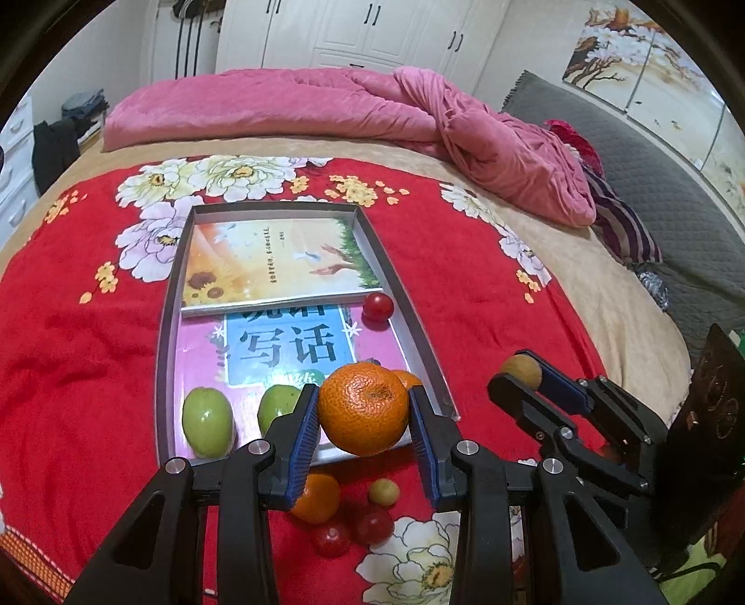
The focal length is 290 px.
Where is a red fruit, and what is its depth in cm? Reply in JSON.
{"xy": [377, 306], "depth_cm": 27.7}
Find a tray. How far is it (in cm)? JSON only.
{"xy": [164, 335], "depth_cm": 19.2}
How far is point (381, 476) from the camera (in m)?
0.20
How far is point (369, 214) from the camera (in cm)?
39.9
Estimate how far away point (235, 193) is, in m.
0.36
